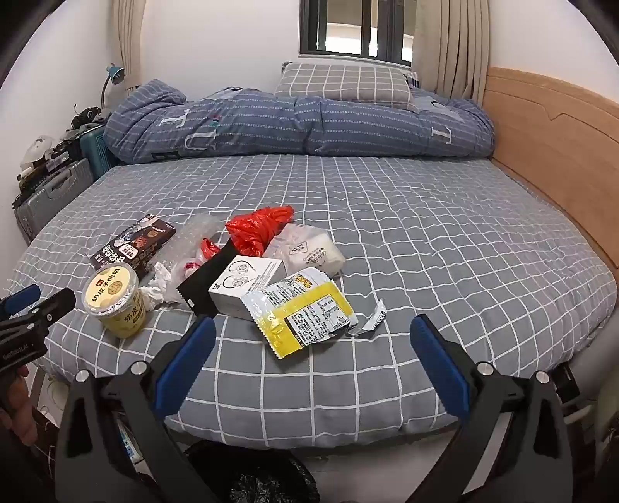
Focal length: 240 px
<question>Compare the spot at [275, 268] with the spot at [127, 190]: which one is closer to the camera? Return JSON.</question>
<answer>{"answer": "spot at [275, 268]"}</answer>
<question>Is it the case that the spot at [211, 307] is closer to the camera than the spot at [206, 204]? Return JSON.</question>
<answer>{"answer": true}</answer>
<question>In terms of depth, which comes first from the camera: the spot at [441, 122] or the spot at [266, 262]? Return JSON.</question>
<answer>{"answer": "spot at [266, 262]"}</answer>
